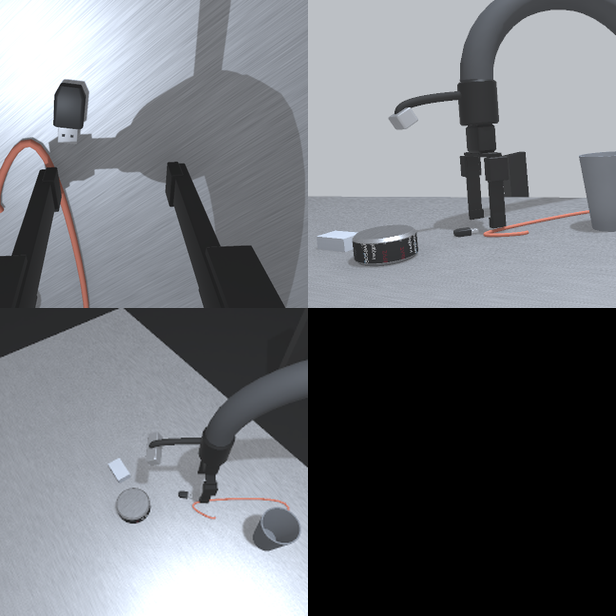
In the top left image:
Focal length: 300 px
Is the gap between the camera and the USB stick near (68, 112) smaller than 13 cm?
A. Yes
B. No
B
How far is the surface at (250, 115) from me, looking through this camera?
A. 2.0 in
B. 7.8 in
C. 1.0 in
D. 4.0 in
B
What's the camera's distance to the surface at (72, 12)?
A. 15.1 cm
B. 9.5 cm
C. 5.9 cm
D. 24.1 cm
A
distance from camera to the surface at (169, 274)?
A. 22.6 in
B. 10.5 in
B
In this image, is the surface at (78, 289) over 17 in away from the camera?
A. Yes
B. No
B
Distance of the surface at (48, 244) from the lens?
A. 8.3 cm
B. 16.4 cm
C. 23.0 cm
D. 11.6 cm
C
